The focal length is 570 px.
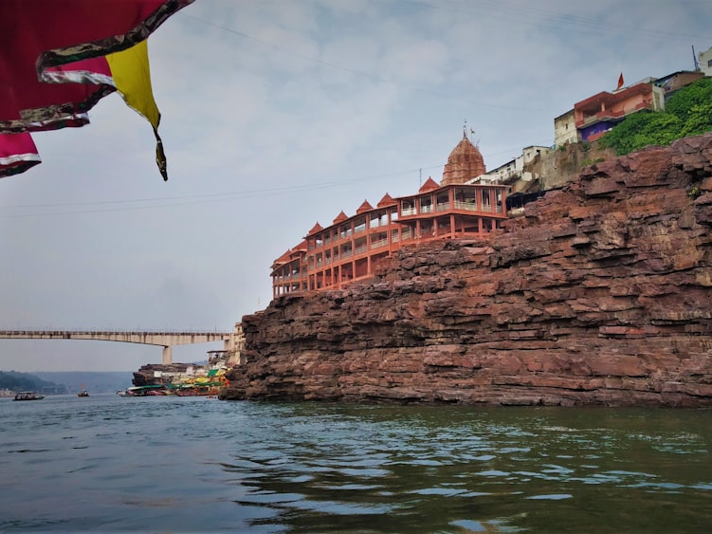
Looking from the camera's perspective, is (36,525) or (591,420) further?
(591,420)

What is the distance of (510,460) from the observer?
8334mm

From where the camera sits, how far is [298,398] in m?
32.0

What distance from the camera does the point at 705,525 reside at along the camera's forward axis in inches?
171

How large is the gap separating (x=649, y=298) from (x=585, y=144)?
104 ft

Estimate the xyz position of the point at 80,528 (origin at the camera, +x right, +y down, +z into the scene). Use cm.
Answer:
(-224, 213, 470)

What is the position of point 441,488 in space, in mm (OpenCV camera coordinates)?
(932, 2412, 6140)

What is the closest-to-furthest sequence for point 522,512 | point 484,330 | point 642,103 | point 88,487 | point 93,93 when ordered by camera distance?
point 93,93 → point 522,512 → point 88,487 → point 484,330 → point 642,103

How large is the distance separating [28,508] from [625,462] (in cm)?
731

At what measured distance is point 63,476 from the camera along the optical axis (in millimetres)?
7994

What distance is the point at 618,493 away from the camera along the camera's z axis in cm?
566

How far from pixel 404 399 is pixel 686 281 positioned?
12276 mm

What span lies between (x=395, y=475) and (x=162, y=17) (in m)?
6.50

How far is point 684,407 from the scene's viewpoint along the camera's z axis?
57.0 ft

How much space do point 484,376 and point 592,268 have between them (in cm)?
606

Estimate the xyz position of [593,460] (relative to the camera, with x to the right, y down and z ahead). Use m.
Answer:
(3.43, 2.79, 8.09)

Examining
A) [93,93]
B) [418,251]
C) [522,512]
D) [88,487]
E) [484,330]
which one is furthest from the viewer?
[418,251]

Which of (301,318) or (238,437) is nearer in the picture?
(238,437)

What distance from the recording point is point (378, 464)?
27.0ft

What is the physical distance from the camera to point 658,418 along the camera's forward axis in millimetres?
14365

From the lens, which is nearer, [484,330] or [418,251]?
[484,330]

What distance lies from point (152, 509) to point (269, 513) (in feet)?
3.94

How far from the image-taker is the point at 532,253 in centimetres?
2392
